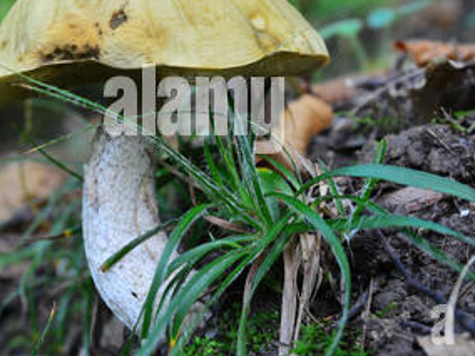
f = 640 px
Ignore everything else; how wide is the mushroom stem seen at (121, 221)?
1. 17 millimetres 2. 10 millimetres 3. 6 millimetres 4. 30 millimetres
4. 30 millimetres

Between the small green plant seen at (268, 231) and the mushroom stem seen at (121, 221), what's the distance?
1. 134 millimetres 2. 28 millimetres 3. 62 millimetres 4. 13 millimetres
3. 62 millimetres

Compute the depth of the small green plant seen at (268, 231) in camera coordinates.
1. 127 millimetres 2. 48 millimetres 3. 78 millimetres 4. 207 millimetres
4. 207 millimetres

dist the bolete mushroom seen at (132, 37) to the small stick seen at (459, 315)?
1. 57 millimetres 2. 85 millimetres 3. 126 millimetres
3. 126 millimetres

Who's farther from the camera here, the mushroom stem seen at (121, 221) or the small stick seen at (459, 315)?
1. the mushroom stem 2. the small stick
1. the mushroom stem

